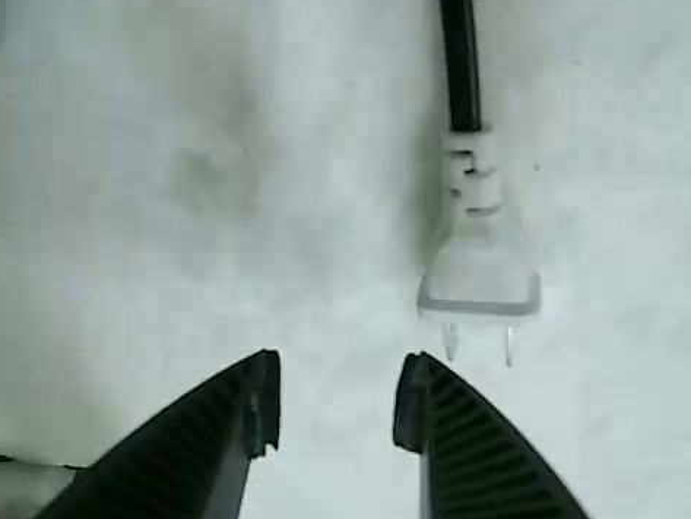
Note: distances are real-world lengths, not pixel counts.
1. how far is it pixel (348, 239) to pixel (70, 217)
Somewhere around 6.7 cm.
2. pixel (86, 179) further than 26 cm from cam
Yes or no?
No.
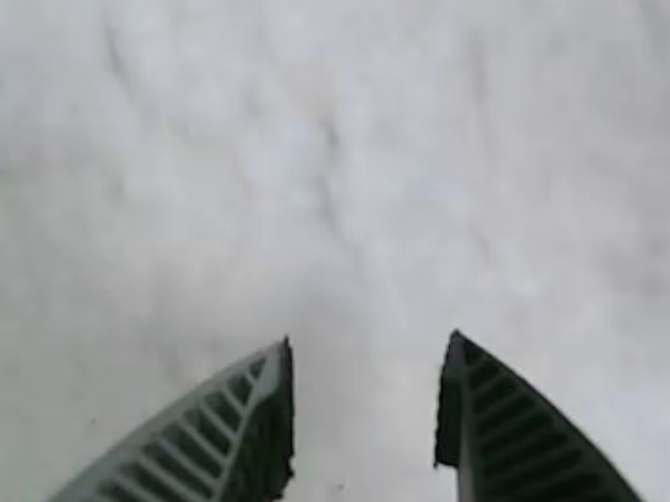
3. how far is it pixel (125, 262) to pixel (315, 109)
Somewhere around 4.7 cm.
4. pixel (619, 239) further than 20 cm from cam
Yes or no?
No.
